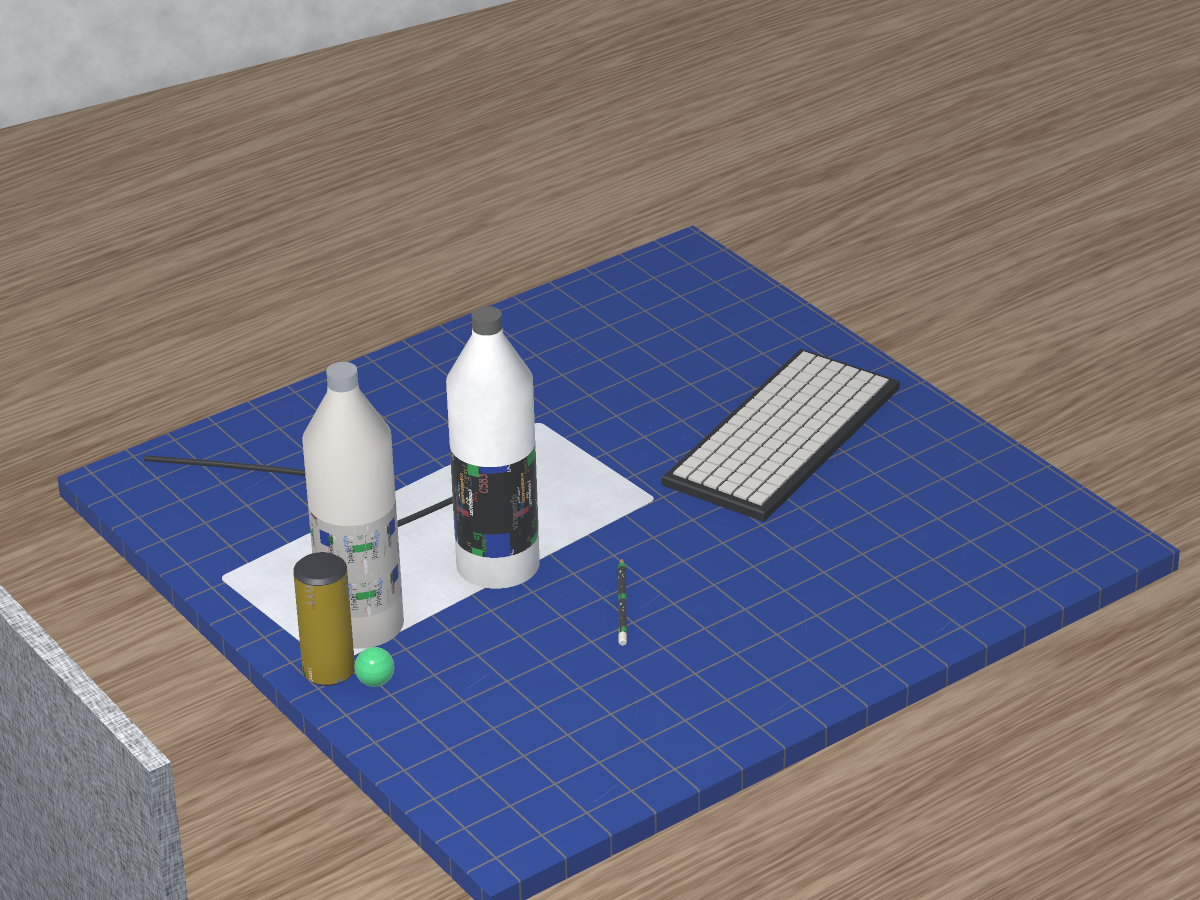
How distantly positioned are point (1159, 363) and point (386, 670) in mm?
2057

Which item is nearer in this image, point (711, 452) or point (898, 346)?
point (711, 452)

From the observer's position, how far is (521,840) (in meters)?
3.008

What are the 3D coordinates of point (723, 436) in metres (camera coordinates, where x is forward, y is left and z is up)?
(3.523, -0.136, 0.015)

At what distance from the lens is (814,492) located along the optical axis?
3.461 metres

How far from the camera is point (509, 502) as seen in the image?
3270 mm

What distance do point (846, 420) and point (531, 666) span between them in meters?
0.533

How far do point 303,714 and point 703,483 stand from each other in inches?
21.43

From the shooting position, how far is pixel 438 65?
5.742 metres

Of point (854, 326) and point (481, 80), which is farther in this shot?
point (481, 80)

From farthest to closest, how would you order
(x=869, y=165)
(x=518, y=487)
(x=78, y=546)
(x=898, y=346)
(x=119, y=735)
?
(x=869, y=165)
(x=898, y=346)
(x=78, y=546)
(x=518, y=487)
(x=119, y=735)

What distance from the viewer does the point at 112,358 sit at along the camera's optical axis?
4967 millimetres

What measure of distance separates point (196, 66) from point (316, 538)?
265.9 cm

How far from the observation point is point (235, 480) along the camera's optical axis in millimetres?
3500

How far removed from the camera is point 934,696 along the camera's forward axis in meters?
4.250

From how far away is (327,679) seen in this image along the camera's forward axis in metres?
3.193

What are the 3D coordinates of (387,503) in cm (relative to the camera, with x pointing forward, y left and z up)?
(317.3, 21.1, -5.3)
